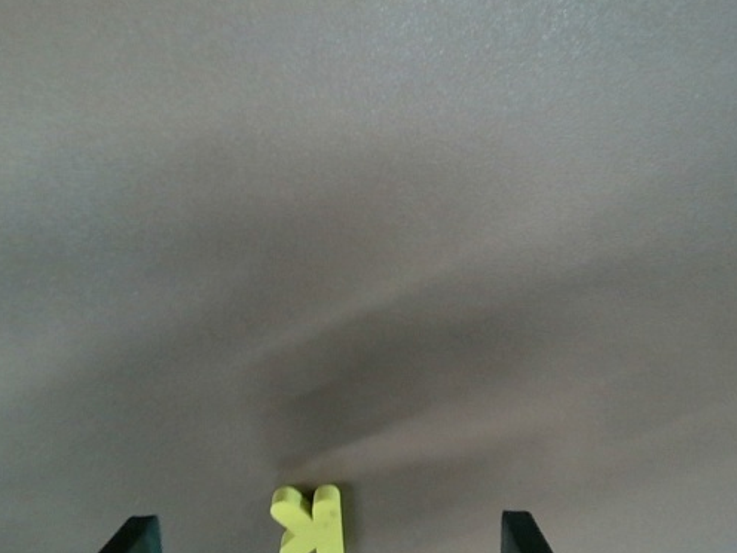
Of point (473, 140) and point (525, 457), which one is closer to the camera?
point (473, 140)

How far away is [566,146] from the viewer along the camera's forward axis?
160mm

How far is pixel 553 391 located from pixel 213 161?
0.123 m

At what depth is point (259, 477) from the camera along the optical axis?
184 millimetres

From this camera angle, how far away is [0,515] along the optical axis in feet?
0.604

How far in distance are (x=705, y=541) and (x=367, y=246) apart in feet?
0.527

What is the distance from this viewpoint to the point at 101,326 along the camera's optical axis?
0.169 meters

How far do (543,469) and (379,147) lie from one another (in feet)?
0.382

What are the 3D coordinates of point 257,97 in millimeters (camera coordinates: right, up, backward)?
(-29, 47, -154)

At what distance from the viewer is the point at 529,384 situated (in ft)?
0.586

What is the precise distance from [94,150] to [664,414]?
0.189 meters

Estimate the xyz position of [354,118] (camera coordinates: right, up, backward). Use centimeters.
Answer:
(-0.4, 4.2, -15.6)

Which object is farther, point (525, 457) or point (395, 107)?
point (525, 457)

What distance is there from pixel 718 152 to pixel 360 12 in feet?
0.348

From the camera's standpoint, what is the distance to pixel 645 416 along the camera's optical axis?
183 mm

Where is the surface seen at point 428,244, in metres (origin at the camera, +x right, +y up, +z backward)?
(0.017, 0.009, -0.166)

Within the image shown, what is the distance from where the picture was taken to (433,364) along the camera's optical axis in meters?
0.176

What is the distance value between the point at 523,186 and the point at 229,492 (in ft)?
0.437

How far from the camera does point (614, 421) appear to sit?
0.601ft

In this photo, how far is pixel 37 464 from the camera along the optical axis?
0.590 ft
